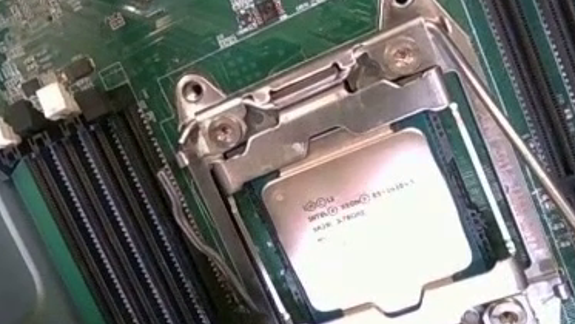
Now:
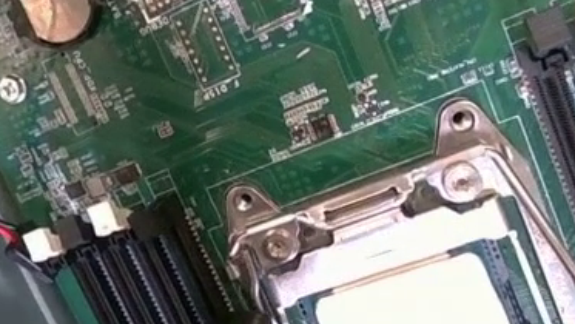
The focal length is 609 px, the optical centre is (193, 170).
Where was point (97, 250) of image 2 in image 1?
[49, 139]
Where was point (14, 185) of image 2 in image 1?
out of view
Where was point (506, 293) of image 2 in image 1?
[451, 173]
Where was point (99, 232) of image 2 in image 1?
[48, 114]
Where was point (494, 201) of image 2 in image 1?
[434, 74]
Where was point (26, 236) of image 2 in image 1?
out of view
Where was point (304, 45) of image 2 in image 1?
out of view
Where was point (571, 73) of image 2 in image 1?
out of view
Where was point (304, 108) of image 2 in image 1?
out of view
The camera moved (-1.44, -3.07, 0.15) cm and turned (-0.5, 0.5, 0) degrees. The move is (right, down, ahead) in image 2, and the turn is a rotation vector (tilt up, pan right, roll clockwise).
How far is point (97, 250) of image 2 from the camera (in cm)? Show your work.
In image 1: (49, 139)
Lens distortion: small
With the camera's turn undone = (49, 139) rotated by (0.5, -0.5, 0) degrees = (43, 134)
Disparity in y = 134 − 250 = -116 px
Pixels from centre = 134 − 170 = -36 px
Depth = (focal length × move down − pixels from centre × move ahead) / disparity = (609 × (-3.07) − (-36) × 0.15) / (-116) = (-1869.63 − (-5.4)) / (-116) = -1864.23 / (-116) = 16.1 cm
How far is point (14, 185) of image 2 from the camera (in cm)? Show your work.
In image 1: out of view, so can't triangulate
Depth by eye ≈ 17.7 cm
